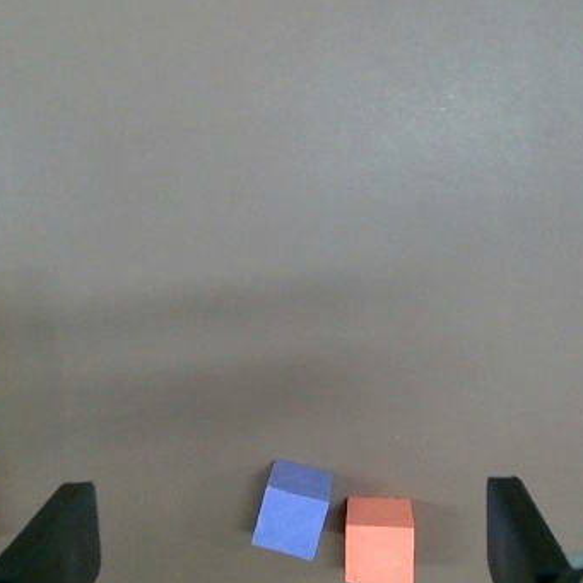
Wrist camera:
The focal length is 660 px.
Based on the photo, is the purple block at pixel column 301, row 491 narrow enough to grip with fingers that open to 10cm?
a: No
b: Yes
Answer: b: Yes
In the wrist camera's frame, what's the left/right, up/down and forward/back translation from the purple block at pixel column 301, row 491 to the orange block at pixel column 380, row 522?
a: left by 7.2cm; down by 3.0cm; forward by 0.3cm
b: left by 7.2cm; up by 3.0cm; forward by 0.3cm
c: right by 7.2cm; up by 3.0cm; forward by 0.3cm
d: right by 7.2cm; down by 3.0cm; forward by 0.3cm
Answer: d: right by 7.2cm; down by 3.0cm; forward by 0.3cm
